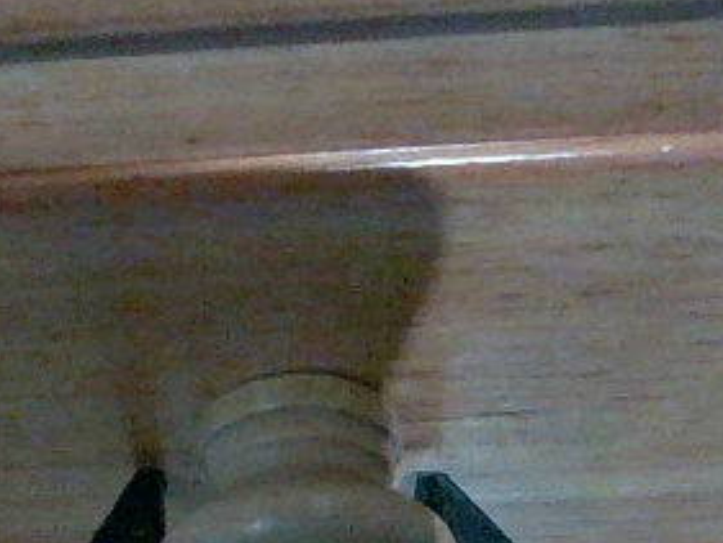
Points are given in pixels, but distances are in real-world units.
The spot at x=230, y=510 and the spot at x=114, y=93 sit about 3 cm from each other.
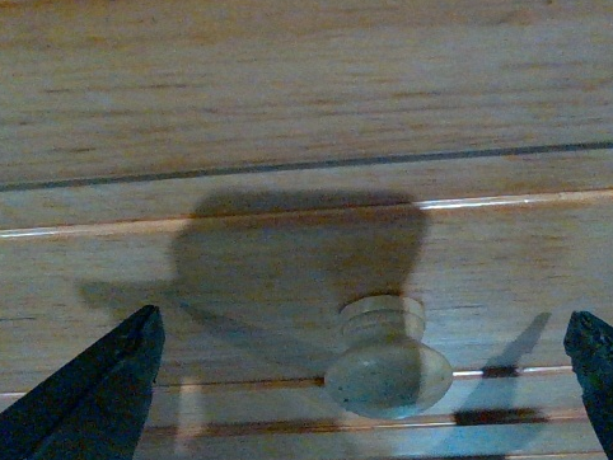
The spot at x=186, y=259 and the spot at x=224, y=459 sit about 12 cm from each other.
